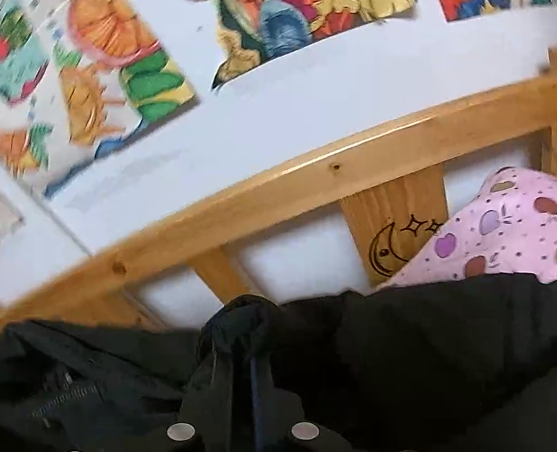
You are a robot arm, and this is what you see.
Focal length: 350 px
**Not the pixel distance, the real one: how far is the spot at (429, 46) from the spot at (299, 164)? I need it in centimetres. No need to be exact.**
Approximately 19 cm

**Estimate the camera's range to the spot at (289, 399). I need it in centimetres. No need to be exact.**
Approximately 8 cm

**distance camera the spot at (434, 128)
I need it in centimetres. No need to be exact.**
Approximately 29 cm

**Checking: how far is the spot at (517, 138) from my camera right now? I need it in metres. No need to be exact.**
Approximately 0.31 m

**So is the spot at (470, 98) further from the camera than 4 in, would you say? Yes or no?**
Yes

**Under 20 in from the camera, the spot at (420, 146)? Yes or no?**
Yes

